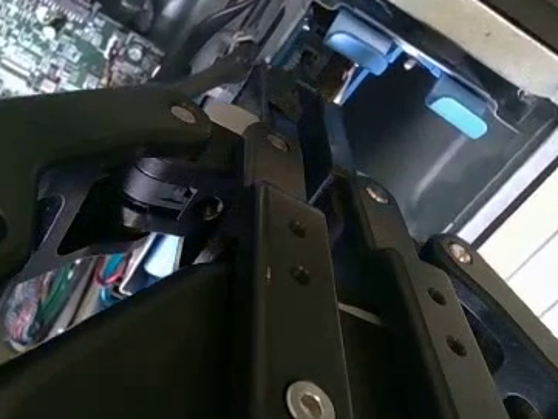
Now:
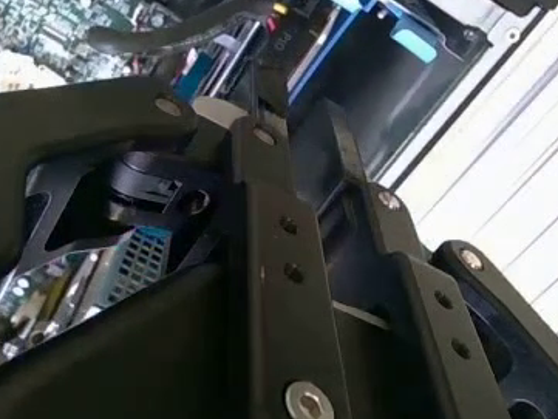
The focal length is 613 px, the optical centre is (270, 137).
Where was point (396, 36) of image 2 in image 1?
[434, 105]
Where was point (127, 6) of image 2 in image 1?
[99, 37]
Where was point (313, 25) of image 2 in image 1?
[324, 88]
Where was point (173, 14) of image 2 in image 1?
[154, 46]
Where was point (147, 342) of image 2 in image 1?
on the gripper
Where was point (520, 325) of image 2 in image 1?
on the gripper
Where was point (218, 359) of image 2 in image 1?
on the gripper
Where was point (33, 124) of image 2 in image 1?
on the gripper
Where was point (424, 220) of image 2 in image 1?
hidden
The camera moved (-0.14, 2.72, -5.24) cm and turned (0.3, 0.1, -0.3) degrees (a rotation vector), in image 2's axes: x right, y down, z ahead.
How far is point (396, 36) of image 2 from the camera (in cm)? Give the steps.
Same point in image 1: (434, 105)
Lens distortion: small
Corrected for the turn = (434, 105) rotated by (-0.3, -0.1, 0.3) degrees = (433, 109)
Parallax in y = 109 - 36 = 73 px
Pixels from centre = 109 - 137 = -28 px
Depth = (focal length * move down - pixels from centre * move ahead) / parallax = (613 * 2.72 - (-28) * (-5.24)) / 73 = (1667.36 - 146.72) / 73 = 1520.64 / 73 = 20.8 cm
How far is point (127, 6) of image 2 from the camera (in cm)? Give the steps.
Same point in image 1: (99, 37)
Lens distortion: small
Corrected for the turn = (99, 37) rotated by (-0.3, -0.1, 0.3) degrees = (99, 39)
Parallax in y = 39 - 6 = 33 px
Pixels from centre = 39 - 137 = -98 px
Depth = (focal length * move down - pixels from centre * move ahead) / parallax = (613 * 2.72 - (-98) * (-5.24)) / 33 = (1667.36 - 513.52) / 33 = 1153.84 / 33 = 35.0 cm
